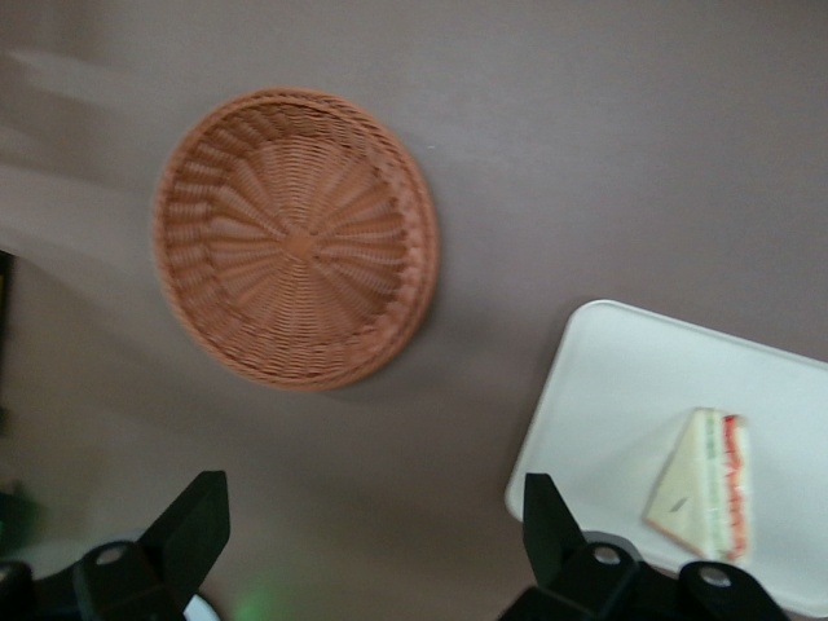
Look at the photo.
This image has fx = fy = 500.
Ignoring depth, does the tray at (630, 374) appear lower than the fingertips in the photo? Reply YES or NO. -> NO
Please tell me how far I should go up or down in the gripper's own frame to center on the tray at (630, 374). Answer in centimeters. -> down by 6.5
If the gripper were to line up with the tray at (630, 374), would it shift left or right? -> right
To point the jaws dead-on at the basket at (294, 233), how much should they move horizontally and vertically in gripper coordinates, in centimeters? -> left by 11.5, up by 7.8
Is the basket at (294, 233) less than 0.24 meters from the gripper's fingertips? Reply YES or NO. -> NO
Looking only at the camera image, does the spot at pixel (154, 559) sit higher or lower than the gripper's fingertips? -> lower
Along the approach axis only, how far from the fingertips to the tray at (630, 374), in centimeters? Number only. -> 34.6
